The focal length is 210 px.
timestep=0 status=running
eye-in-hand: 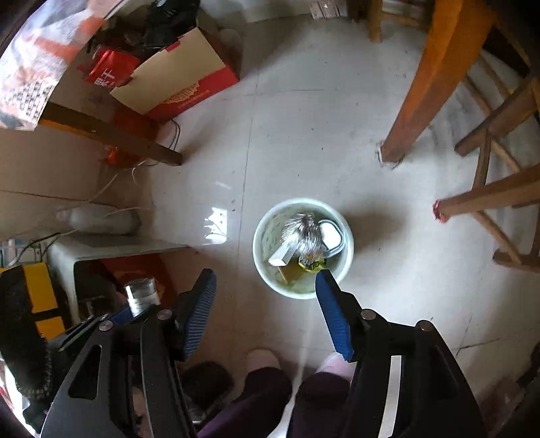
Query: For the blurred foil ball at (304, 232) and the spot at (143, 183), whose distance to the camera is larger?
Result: the spot at (143, 183)
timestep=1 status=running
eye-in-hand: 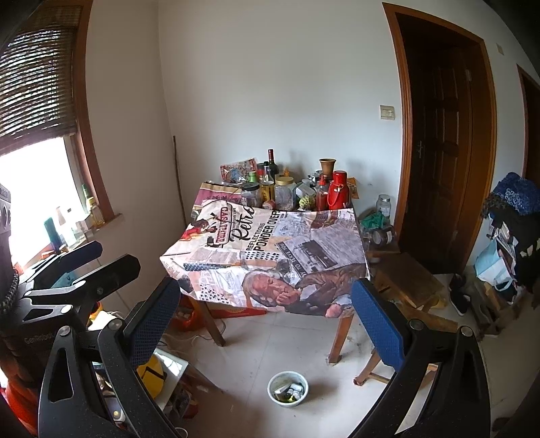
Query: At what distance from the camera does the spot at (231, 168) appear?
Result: 130.1 cm
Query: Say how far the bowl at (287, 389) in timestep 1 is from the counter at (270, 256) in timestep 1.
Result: 67.2 cm
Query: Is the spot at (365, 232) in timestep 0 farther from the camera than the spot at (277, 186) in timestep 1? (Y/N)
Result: N
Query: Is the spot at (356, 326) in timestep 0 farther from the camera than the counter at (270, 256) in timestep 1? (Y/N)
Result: N
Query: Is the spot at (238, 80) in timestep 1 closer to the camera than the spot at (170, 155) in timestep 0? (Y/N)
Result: N
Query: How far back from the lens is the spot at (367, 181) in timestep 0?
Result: 47.8 cm
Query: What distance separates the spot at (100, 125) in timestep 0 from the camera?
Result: 35.0 cm
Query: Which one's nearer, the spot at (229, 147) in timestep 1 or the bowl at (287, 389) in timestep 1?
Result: the bowl at (287, 389) in timestep 1
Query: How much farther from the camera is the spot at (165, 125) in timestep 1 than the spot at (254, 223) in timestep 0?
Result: 66.4 cm
